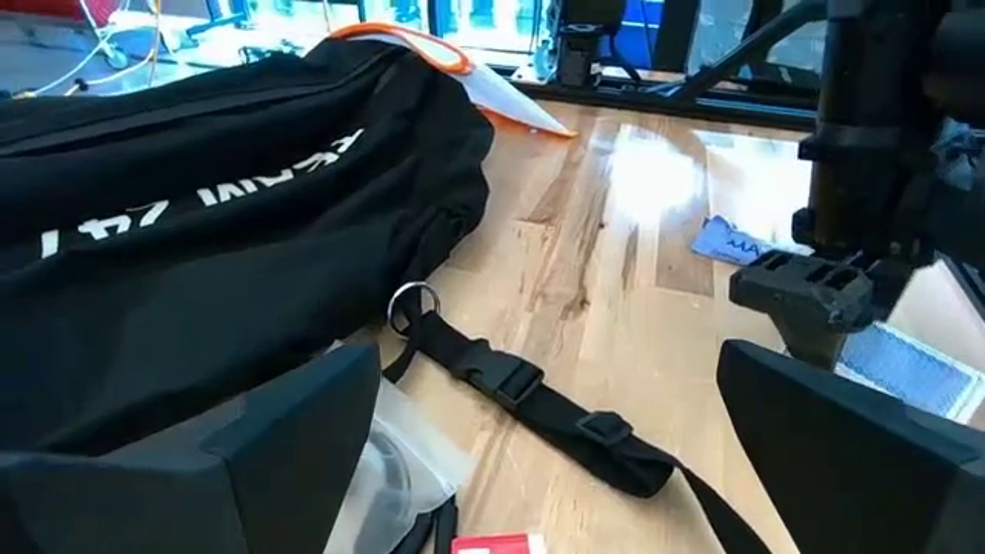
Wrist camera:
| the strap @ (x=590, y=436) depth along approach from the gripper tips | 11.5cm |
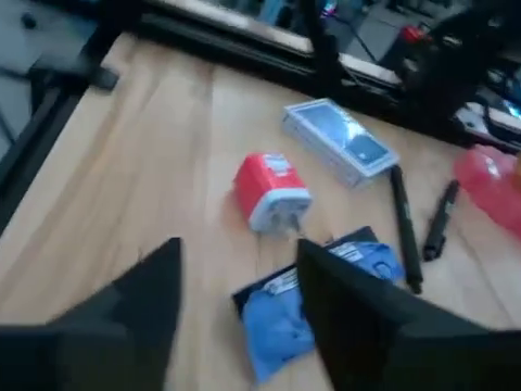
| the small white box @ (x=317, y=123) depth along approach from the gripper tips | 20.4cm |
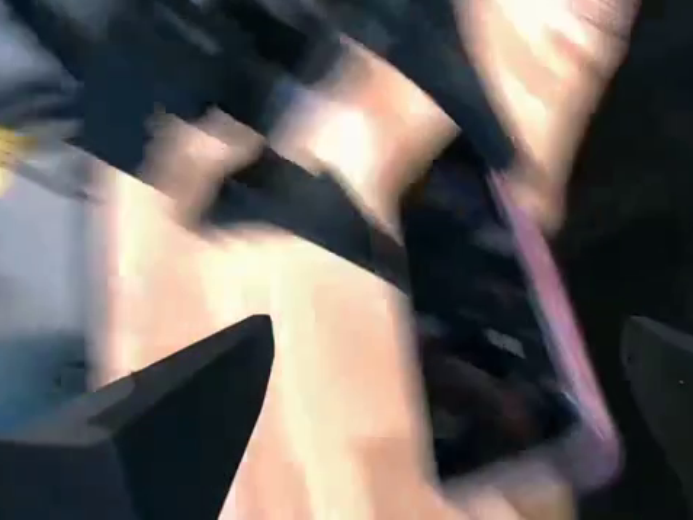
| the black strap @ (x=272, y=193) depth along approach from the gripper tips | 10.9cm |
